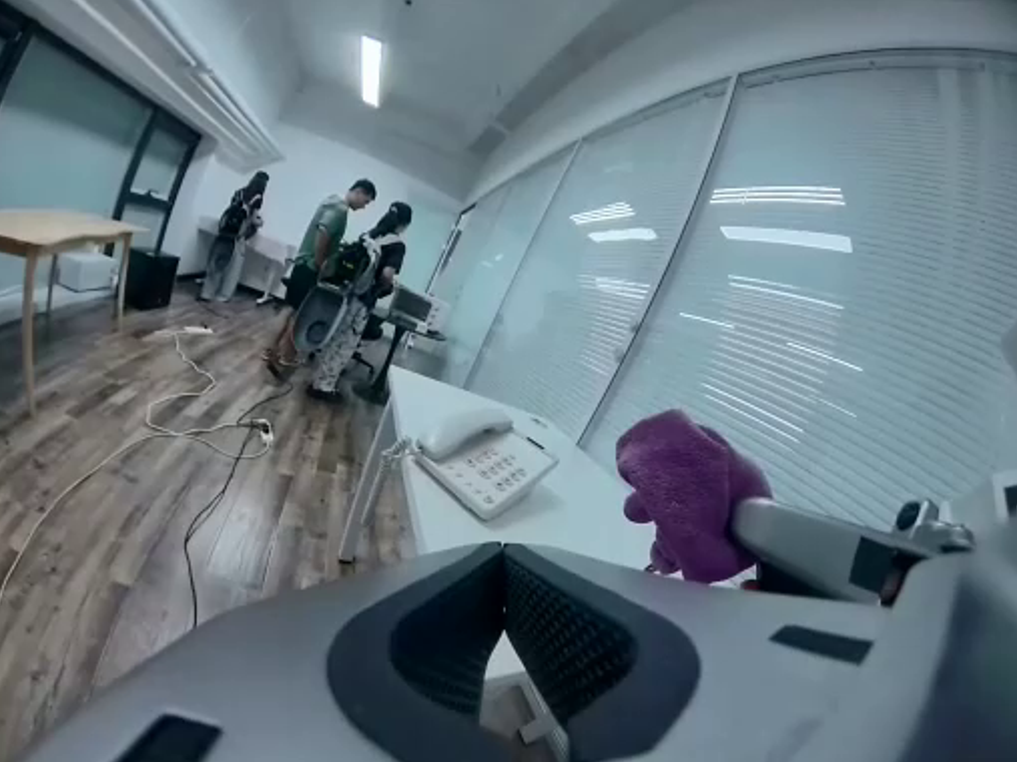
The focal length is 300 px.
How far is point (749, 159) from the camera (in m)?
0.670
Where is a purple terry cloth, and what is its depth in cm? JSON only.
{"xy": [689, 478], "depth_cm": 12.3}
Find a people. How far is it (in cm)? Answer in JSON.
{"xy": [243, 217], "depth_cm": 230.0}
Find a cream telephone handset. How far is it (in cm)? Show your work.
Location: (474, 452)
Edges: (444, 422), (524, 495)
Apparent size = sqrt((524 - 444)^2 + (495 - 422)^2) = 108 px
Real size ≈ 16.5 cm
Depth = focal length * real size / apparent size = 300 * 16.5 / 108 = 45.8 cm
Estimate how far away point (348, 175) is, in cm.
352.7
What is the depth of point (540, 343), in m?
1.369
